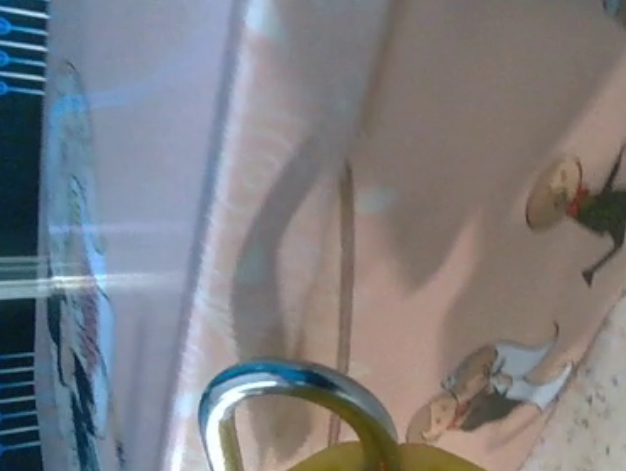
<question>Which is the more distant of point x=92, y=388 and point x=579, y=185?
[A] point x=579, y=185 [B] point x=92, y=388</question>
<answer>B</answer>
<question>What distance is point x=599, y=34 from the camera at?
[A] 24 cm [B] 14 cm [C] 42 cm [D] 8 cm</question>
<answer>D</answer>
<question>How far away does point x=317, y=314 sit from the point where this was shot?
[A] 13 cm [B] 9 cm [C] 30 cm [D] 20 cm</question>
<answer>B</answer>
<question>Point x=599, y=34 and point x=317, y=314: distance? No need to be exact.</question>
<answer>5 cm</answer>
